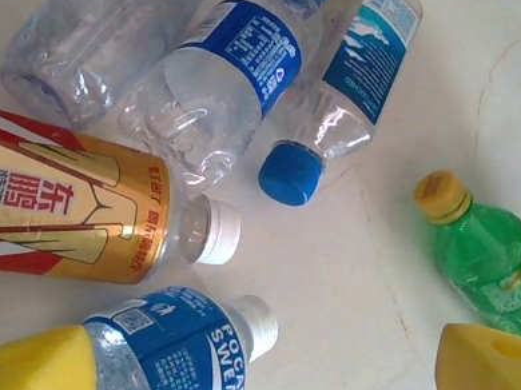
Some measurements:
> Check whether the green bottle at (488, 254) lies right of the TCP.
yes
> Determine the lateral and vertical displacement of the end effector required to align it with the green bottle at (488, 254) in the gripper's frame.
The gripper should go 0.143 m to the right and 0.125 m down.
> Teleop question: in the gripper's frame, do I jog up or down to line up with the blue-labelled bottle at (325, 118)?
Shift down.
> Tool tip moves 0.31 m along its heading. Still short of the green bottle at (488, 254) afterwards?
no
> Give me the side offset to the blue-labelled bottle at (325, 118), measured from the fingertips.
Estimate: 0.033 m to the right.
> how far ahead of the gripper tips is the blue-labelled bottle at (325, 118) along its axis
The blue-labelled bottle at (325, 118) is 0.188 m ahead.
